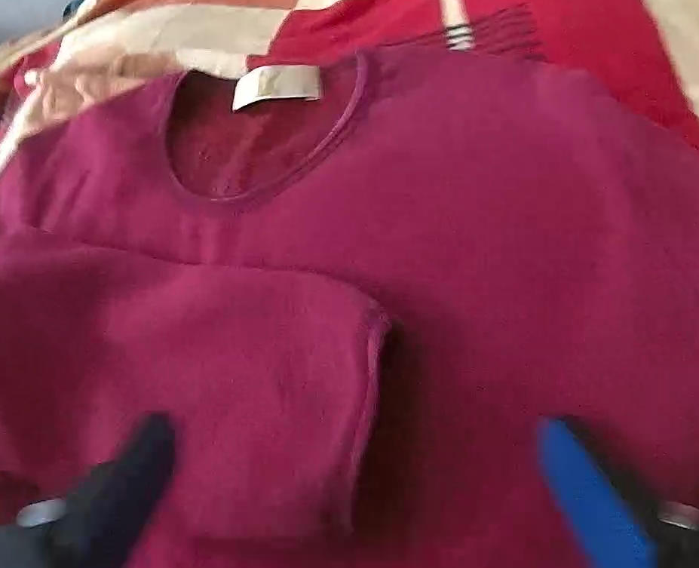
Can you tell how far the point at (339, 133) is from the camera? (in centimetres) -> 19 centimeters
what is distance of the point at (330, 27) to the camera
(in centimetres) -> 30 centimeters
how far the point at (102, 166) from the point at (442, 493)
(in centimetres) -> 21 centimeters
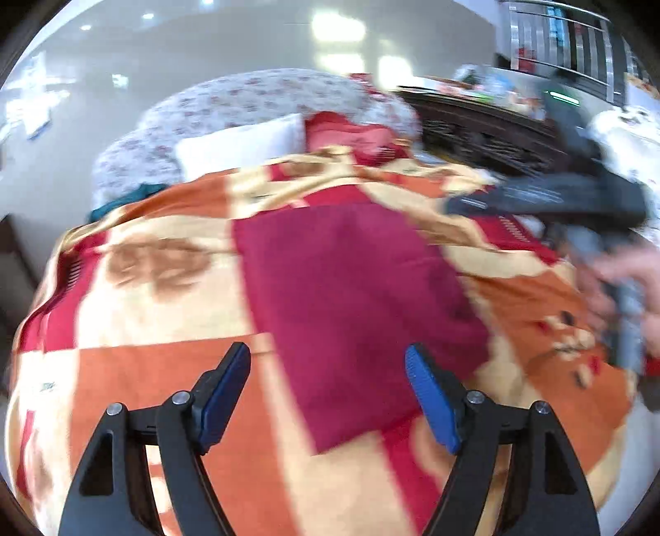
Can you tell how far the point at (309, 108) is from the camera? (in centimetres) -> 76 centimeters
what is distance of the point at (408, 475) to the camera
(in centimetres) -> 15 centimeters
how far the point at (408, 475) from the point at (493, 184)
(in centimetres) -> 66 centimeters
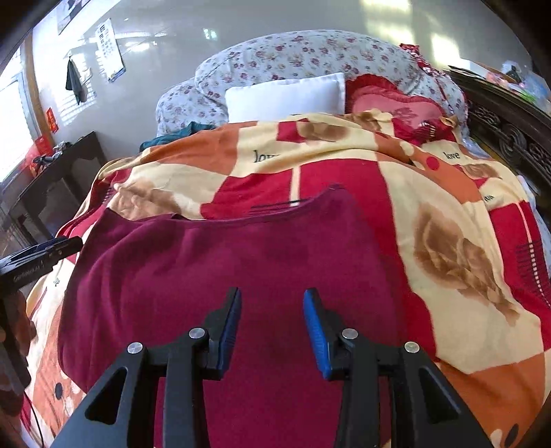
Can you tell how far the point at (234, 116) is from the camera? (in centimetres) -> 63 centimeters
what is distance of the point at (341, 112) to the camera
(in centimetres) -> 55 centimeters
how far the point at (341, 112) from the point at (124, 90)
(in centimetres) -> 134 centimeters
